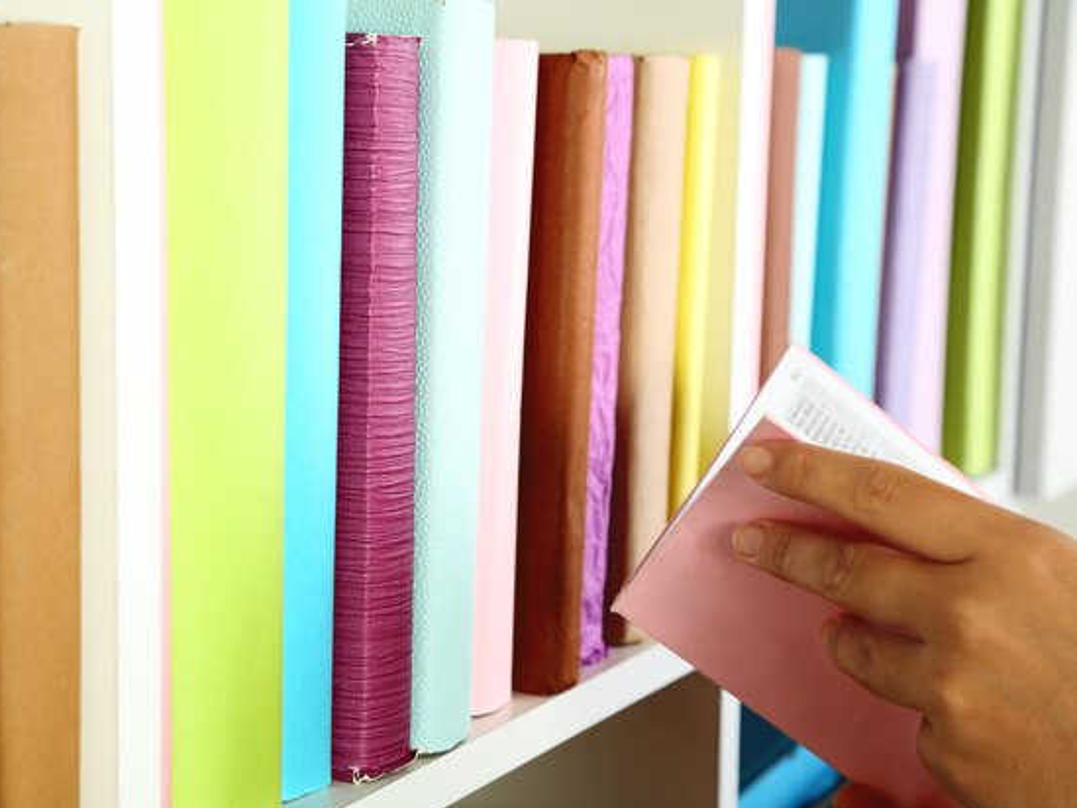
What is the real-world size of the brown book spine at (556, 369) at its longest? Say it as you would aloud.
eight inches
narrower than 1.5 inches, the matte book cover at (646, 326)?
yes
